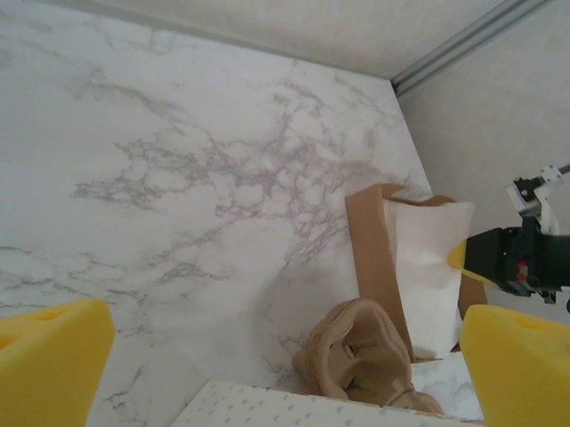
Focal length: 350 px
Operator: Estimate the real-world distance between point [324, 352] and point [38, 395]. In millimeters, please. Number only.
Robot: 239
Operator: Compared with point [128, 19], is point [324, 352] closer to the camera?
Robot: Yes.
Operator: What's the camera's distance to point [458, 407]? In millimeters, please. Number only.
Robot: 472
